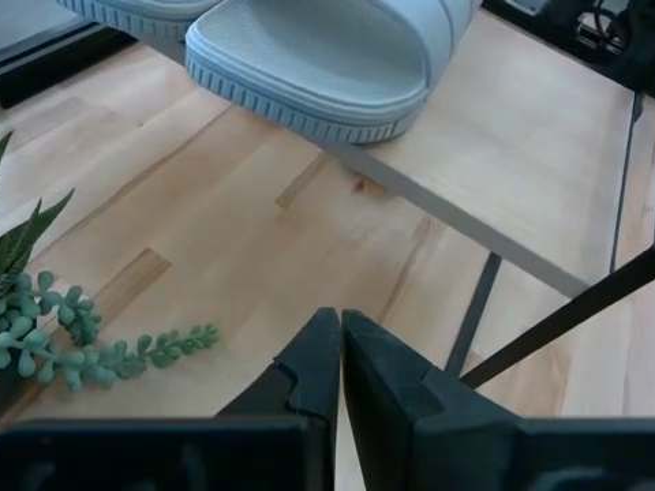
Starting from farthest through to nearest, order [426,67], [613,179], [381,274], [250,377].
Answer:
[381,274] > [250,377] > [613,179] > [426,67]

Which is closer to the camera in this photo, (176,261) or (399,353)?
(399,353)

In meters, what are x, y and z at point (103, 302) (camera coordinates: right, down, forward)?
(-0.139, 0.035, 0.265)

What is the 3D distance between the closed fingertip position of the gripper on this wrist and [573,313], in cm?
11.6

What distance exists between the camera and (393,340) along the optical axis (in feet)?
0.283

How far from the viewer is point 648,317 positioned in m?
0.386

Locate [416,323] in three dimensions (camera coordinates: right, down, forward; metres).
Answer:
(0.063, 0.056, 0.318)

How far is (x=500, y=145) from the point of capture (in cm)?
20.7

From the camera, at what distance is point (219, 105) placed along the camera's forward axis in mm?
393

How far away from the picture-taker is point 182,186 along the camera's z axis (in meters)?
0.331

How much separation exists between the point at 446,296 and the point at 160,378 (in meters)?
0.211

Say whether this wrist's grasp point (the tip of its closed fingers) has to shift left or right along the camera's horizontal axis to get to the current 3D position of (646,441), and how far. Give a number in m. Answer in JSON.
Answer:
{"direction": "right", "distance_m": 0.022}

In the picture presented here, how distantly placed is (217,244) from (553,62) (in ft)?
0.802

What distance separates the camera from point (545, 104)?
0.242 metres

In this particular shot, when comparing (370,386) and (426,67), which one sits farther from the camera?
(426,67)

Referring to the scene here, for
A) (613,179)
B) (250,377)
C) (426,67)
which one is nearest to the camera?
(426,67)

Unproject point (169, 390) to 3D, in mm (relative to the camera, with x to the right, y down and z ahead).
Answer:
(-90, 83, 247)

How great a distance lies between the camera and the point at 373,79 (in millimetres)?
173

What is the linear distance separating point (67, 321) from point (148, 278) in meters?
0.069

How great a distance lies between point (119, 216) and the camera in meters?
0.302

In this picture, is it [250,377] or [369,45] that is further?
[250,377]

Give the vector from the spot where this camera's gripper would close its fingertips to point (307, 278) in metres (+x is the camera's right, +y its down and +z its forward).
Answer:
(-0.018, 0.004, 0.204)

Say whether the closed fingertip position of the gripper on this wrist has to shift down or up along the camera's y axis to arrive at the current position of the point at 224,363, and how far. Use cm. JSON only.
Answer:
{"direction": "down", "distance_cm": 5.2}

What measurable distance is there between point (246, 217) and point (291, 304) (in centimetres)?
7.8

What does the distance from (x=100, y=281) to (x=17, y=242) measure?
3.99 inches

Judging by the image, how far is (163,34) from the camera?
0.191 m
